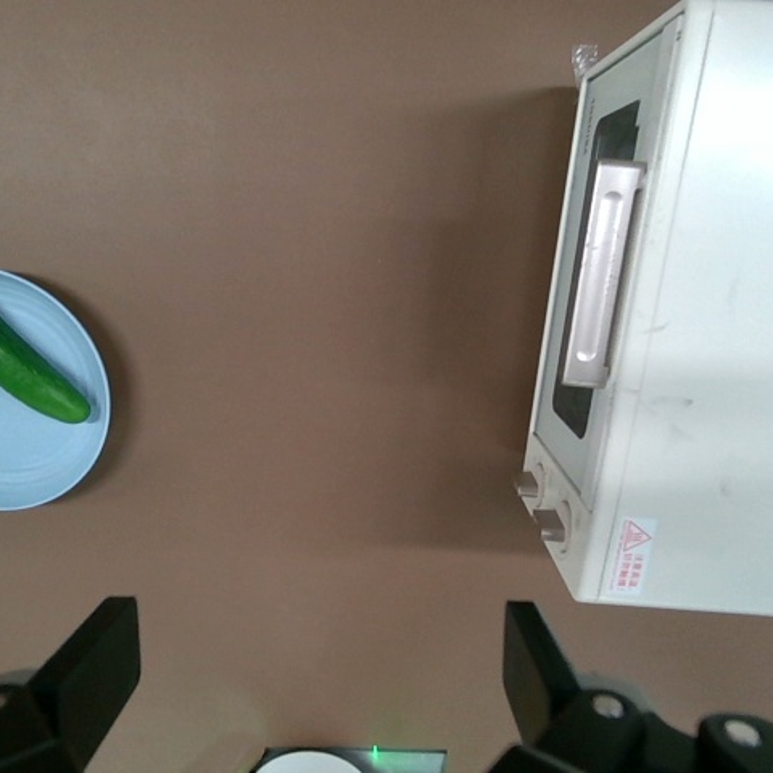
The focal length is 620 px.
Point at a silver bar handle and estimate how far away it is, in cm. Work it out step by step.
Pixel: (617, 177)
Opposite edges: (580, 385), (620, 162)
Apparent size = sqrt((620 - 580)^2 + (385 - 162)^2) = 227 px
True size: about 13.1 cm
Distance = focal length * true size / apparent size = 620 * 13.1 / 227 = 35.8 cm
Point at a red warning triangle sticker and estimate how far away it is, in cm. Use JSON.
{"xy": [635, 535], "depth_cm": 38.9}
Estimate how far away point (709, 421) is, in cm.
36.8
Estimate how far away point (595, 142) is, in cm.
45.7
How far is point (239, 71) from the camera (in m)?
0.51
